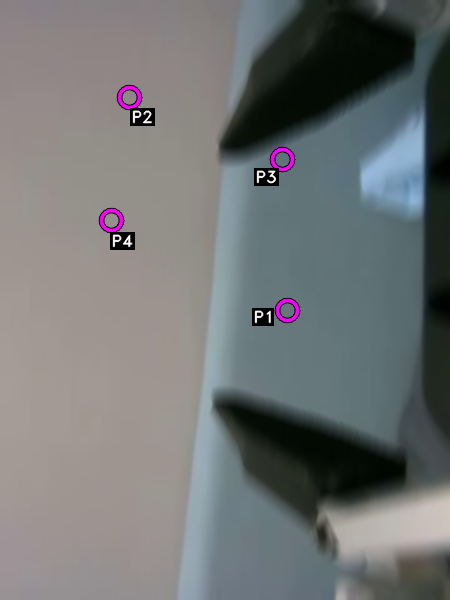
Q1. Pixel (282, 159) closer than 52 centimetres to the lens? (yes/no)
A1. no

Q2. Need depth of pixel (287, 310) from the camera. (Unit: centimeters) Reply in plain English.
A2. Maybe 70.8 centimetres.

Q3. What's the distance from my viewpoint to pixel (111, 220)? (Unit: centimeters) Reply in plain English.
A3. About 69.4 centimetres.

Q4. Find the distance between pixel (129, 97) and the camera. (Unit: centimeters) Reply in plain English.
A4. Depth: 65.1 centimetres.

